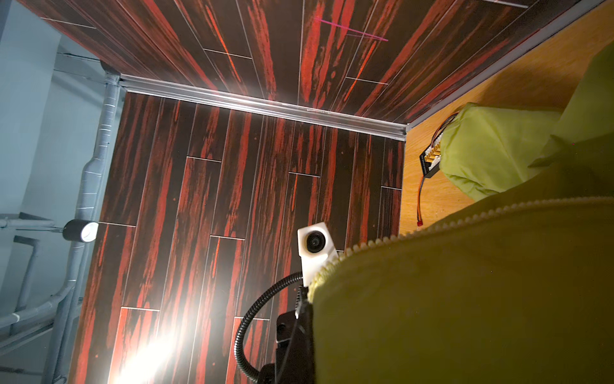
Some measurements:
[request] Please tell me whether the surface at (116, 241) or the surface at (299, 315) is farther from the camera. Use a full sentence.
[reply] When the surface at (116, 241) and the surface at (299, 315) are compared by camera distance, the farther is the surface at (116, 241).
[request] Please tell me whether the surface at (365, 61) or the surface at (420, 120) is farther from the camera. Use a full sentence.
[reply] When the surface at (365, 61) and the surface at (420, 120) are compared by camera distance, the farther is the surface at (420, 120).
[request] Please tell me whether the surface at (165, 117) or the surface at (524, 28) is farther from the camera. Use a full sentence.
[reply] When the surface at (165, 117) and the surface at (524, 28) are compared by camera distance, the farther is the surface at (165, 117).
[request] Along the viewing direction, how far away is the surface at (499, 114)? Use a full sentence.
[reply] From the viewpoint of this photo, the surface at (499, 114) is 326 mm away.
